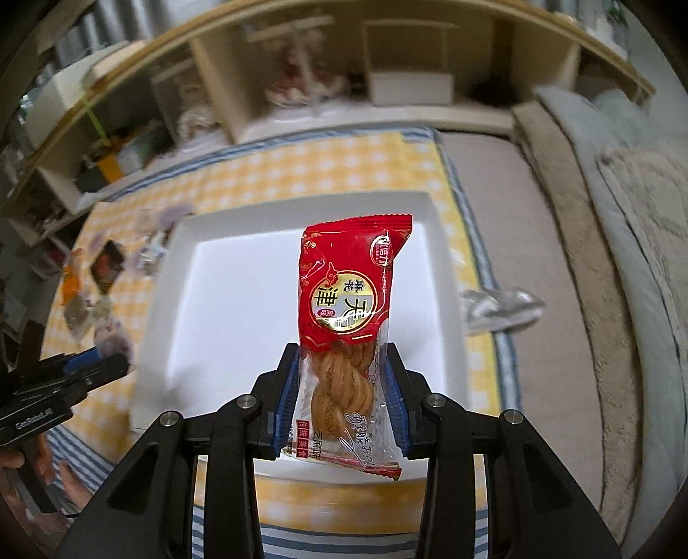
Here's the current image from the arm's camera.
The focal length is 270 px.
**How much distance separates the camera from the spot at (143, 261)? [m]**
0.302

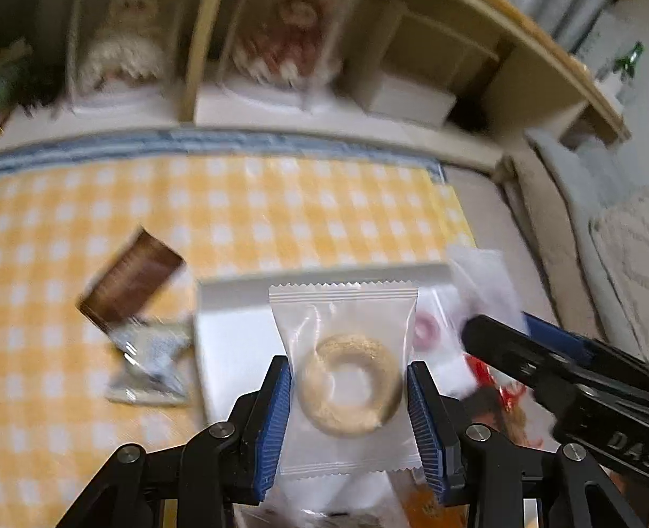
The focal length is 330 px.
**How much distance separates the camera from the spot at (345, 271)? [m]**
0.300

